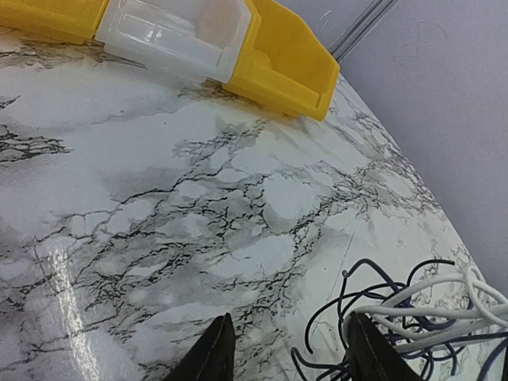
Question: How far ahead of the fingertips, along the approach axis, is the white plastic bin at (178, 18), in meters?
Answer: Estimated 0.317 meters.

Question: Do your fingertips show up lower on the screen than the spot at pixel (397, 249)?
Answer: Yes.

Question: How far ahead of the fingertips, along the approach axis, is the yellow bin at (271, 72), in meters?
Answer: Estimated 0.224 meters.

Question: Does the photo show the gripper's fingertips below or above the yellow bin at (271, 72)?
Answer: In the photo, the gripper's fingertips are below the yellow bin at (271, 72).

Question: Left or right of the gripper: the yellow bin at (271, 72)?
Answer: It's left for the yellow bin at (271, 72).

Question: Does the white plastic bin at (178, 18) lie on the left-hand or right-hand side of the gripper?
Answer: From what I can see, left.

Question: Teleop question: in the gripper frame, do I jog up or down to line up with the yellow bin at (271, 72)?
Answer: In the tool frame, the vertical direction toward the yellow bin at (271, 72) is up.

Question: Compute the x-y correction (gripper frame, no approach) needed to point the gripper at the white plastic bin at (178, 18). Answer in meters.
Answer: Move the gripper 0.143 meters to the left and 0.132 meters up.

